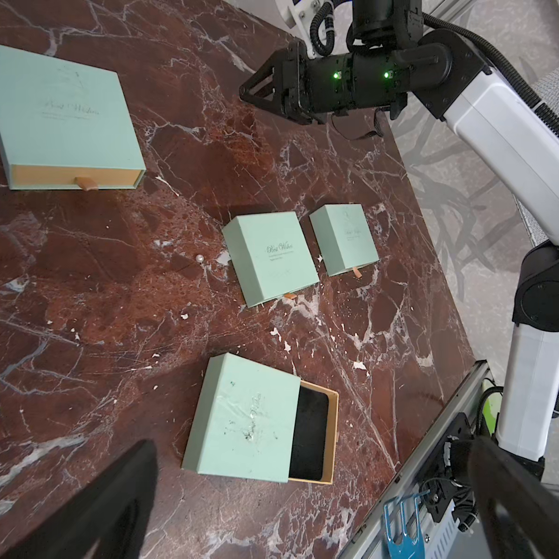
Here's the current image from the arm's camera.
The gripper's remaining advance to be level with the closed box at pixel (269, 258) is 26 centimetres.
The separation between the fingertips and the pearl earring measures 28 centimetres.
I need to move sideways to line up with the closed box, and the move is 5 centimetres to the left.
